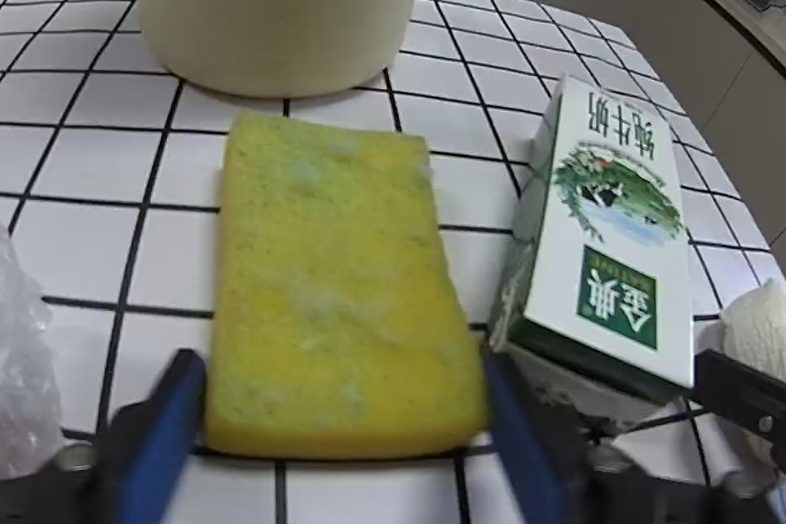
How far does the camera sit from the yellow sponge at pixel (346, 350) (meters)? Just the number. 0.110
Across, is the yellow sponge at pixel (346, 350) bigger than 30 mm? yes
